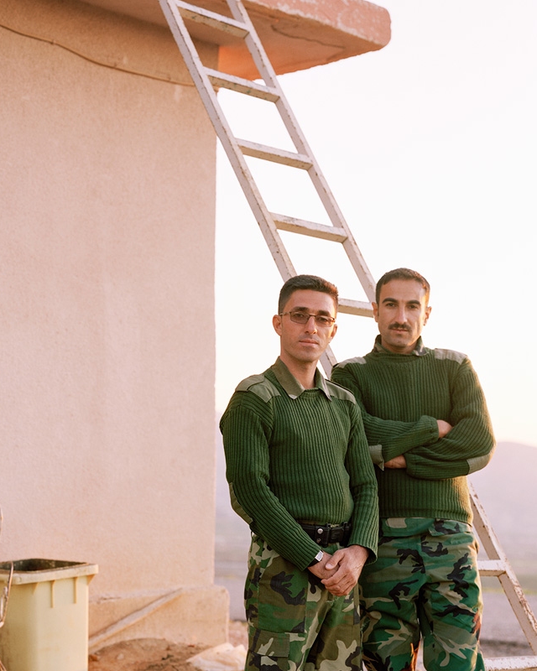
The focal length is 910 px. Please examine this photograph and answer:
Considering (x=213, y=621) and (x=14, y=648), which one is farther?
(x=213, y=621)

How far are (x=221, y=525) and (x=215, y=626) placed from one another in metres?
22.2

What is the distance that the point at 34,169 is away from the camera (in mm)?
5520

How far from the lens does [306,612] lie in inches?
117

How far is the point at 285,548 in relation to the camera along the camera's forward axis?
2.92m

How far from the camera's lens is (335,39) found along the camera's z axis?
6.41 metres

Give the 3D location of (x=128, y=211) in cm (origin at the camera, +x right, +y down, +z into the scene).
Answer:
(-90, -79, 592)

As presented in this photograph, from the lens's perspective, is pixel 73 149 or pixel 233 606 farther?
pixel 233 606

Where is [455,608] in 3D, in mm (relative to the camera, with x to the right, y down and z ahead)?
(658, 961, 3181)

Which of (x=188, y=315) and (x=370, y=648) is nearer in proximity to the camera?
(x=370, y=648)

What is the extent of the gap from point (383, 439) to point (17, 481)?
9.05 ft

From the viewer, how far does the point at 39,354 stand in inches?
214

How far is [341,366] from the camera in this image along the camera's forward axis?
3.47m

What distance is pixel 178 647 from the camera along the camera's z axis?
564 cm

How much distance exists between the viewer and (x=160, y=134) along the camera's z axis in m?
6.14

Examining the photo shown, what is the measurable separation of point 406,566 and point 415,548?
7 cm

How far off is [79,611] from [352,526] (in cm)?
240

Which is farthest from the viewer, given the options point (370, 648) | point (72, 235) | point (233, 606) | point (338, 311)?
point (233, 606)

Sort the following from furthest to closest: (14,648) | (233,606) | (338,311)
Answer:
(233,606), (14,648), (338,311)

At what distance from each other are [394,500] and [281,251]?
116 cm

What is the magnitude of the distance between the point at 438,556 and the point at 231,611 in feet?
24.0

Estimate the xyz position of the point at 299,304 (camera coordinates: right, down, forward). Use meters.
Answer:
(0.11, -0.11, 3.17)

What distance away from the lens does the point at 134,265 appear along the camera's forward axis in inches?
234
